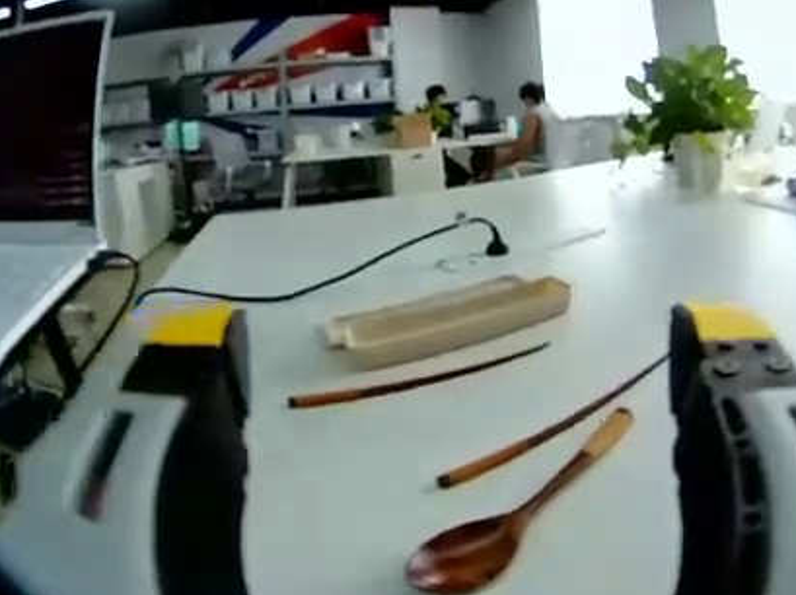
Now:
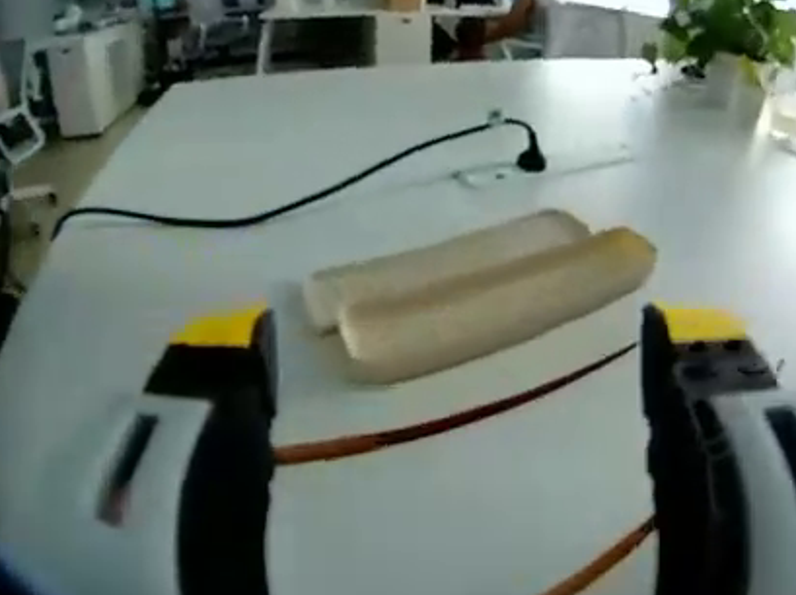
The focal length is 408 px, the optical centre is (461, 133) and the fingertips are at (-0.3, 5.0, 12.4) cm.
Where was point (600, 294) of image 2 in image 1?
[538, 312]
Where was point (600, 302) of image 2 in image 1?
[540, 318]
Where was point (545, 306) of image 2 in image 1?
[506, 320]
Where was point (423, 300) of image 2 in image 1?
[412, 321]
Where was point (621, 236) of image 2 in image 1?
[548, 283]
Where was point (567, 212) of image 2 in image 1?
[517, 276]
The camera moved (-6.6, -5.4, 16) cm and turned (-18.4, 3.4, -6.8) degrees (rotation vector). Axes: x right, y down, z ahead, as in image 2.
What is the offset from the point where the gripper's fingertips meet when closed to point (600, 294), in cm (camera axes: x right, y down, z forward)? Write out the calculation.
Match in image 1: (538, 312)
Lens distortion: large, but it mostly cancels out here
With the camera's turn undone = (538, 312) rotated by (18.4, -3.4, 6.8) degrees = (495, 176)
Shift in y = 176 - 294 = -118 px
Pixels from centre = 176 - 133 = 43 px
Depth = (focal length * move down - pixels from centre * move ahead) / shift = (408 * (-5.4) - 43 * 16) / (-118) = (-2203.2 - 688) / (-118) = -2891.2 / (-118) = 24.5 cm
Right of the camera: about 9.2 cm
Down from the camera: about 10.7 cm
Offset = (right, down, depth) - fingertips = (9.2, 10.7, 24.5) - (-0.3, 5.0, 12.4) = (9.5, 5.7, 12.1) cm
Between the fingers? no
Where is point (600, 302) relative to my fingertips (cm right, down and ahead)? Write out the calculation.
Match in image 1: (540, 318)
Lens distortion: large, but it mostly cancels out here
With the camera's turn undone = (540, 318) rotated by (18.4, -3.4, 6.8) degrees = (496, 181)
Shift in y = 181 - 302 = -121 px
Pixels from centre = 181 - 133 = 48 px
Depth = (focal length * move down - pixels from centre * move ahead) / shift = (408 * (-5.4) - 48 * 16) / (-121) = (-2203.2 - 768) / (-121) = -2971.2 / (-121) = 24.6 cm
Right of the camera: about 9.3 cm
Down from the camera: about 11.3 cm
Offset = (right, down, depth) - fingertips = (9.3, 11.3, 24.6) - (-0.3, 5.0, 12.4) = (9.6, 6.3, 12.2) cm
Between the fingers? no
